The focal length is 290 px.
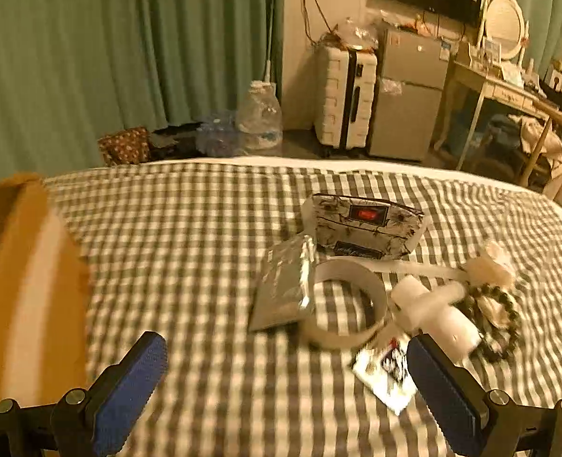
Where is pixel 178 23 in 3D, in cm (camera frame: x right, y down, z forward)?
(-66.1, -134.3, 146.9)

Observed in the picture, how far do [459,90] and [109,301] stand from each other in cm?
204.1

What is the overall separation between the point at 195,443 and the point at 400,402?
16.9 cm

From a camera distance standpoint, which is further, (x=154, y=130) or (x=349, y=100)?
(x=154, y=130)

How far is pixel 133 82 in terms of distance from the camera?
59.96 inches

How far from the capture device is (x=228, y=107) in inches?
74.73

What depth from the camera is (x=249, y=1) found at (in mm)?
1405

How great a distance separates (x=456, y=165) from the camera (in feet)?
5.352

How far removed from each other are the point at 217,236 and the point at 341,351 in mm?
182

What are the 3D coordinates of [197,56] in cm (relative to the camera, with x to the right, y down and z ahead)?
(-55.2, -114.5, 163.8)

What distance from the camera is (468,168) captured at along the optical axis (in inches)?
61.46

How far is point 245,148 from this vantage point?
1.469 m

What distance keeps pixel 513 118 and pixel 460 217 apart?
4.605ft

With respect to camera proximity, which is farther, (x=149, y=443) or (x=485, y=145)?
(x=485, y=145)

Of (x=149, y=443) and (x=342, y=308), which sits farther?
(x=342, y=308)

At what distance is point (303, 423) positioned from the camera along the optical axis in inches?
7.30

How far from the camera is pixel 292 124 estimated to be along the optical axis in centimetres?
189.8

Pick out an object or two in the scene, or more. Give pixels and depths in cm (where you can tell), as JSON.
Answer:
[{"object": "small printed card", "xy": [384, 368], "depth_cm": 21.7}, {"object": "bed", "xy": [221, 221], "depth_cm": 34.0}, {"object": "patterned fabric pouch", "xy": [366, 225], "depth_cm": 28.9}, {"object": "brown cardboard box", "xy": [13, 269]}]
